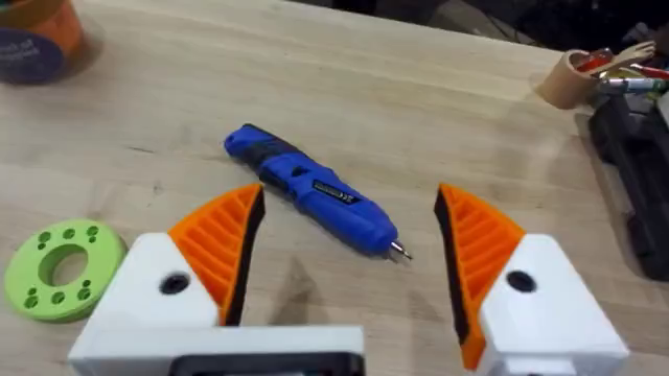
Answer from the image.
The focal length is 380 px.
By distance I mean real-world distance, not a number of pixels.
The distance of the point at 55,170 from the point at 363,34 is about 27.5 cm.
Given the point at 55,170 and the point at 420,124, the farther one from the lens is the point at 420,124.
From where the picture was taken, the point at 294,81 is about 32.9 cm away.
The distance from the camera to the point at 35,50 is 27.4 cm.
